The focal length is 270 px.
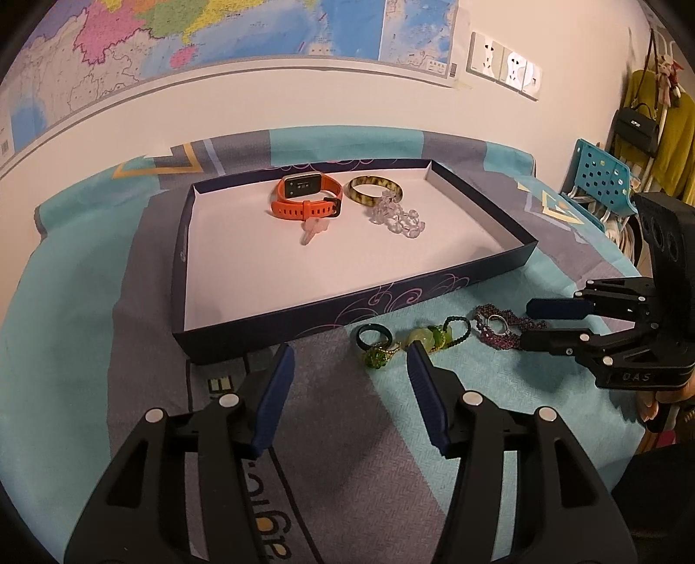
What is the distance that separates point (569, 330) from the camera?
0.131 metres

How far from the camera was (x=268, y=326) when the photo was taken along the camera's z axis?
134mm

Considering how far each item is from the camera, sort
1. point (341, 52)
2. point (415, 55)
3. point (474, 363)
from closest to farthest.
point (474, 363)
point (341, 52)
point (415, 55)

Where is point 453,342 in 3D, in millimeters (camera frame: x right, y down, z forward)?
(66, 40, 158)

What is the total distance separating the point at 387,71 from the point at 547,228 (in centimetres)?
33.2

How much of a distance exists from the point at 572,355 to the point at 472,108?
47.9cm

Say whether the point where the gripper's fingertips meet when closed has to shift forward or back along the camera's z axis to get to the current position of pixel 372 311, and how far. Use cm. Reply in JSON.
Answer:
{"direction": "forward", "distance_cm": 3.3}

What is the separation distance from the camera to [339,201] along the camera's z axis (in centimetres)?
23.5

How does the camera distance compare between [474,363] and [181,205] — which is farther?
[181,205]

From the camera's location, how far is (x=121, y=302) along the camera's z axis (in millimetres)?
151

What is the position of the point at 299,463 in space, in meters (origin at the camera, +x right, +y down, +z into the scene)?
(-0.024, 0.088, 0.105)

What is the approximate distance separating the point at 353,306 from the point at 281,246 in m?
0.092

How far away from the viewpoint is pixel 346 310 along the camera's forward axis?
0.151 meters

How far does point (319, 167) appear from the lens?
0.274m

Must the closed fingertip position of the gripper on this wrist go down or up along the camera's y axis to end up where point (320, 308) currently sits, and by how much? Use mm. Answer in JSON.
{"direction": "up", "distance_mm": 20}

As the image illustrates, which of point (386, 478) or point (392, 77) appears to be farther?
point (392, 77)

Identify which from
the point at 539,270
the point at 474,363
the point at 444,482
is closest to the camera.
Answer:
the point at 444,482

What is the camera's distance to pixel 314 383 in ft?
0.450

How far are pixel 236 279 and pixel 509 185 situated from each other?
1.458 feet

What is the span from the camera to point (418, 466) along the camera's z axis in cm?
10.7

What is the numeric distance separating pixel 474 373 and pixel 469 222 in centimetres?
18.3

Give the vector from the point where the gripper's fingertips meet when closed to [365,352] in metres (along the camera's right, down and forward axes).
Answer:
(0.009, 0.007, 0.021)

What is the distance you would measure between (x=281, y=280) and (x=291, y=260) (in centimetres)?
2.2

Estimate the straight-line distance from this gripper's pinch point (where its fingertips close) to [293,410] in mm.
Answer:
44

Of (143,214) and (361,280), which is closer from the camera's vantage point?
(361,280)

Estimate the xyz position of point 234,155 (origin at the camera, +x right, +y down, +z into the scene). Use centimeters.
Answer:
(-15.7, -17.2, 31.4)

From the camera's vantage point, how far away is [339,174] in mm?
286
